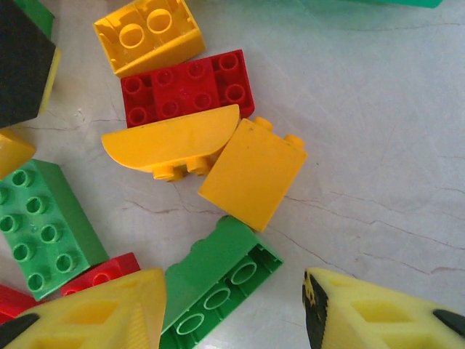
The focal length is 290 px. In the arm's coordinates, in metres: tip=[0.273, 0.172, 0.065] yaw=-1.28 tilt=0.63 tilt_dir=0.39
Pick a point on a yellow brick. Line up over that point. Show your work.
Yellow brick: pixel (251, 177)
Where the gripper would land: (238, 270)
Gap right in the picture ≈ 0.006 m
Gap up in the picture ≈ 0.039 m
Picture right, in the arm's axes = (cos(yaw), sin(yaw)) = (cos(-1.28), sin(-1.28)) = (0.287, -0.958)
Picture up, in the arm's axes = (-sin(yaw), cos(yaw)) = (0.958, 0.287)
Move = gap right × picture right + gap up × picture up = 0.006 × (0.287, -0.958) + 0.039 × (0.958, 0.287) = (0.039, 0.005) m
New position = tip + move = (0.273, 0.172) + (0.039, 0.005) = (0.312, 0.177) m
Length of the move = √(0.039² + 0.005²) = 0.039 m
Lined up to begin with (within 0.02 m)? 0.039 ≥ 0.02, so no
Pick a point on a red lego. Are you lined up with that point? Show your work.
Red lego: pixel (211, 83)
Where the gripper would land: (238, 270)
Gap right in the picture ≈ -0.013 m
Gap up in the picture ≈ 0.087 m
Picture right, in the arm's axes = (cos(yaw), sin(yaw)) = (cos(-1.28), sin(-1.28)) = (0.287, -0.958)
Picture up, in the arm's axes = (-sin(yaw), cos(yaw)) = (0.958, 0.287)
Move = gap right × picture right + gap up × picture up = -0.013 × (0.287, -0.958) + 0.087 × (0.958, 0.287) = (0.080, 0.037) m
New position = tip + move = (0.273, 0.172) + (0.080, 0.037) = (0.353, 0.209) m
Length of the move = √(0.080² + 0.037²) = 0.088 m
Lined up (within 0.02 m)? 0.088 ≥ 0.02, so no
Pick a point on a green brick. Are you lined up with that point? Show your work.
Green brick: pixel (47, 230)
Where the gripper would land: (238, 270)
Gap right in the picture ≈ -0.093 m
Gap up in the picture ≈ 0.017 m
Picture right, in the arm's axes = (cos(yaw), sin(yaw)) = (cos(-1.28), sin(-1.28)) = (0.287, -0.958)
Picture up, in the arm's axes = (-sin(yaw), cos(yaw)) = (0.958, 0.287)
Move = gap right × picture right + gap up × picture up = -0.093 × (0.287, -0.958) + 0.017 × (0.958, 0.287) = (-0.010, 0.094) m
New position = tip + move = (0.273, 0.172) + (-0.010, 0.094) = (0.263, 0.266) m
Length of the move = √((-0.010)² + 0.094²) = 0.095 m
Lined up (within 0.02 m)? 0.095 ≥ 0.02, so no
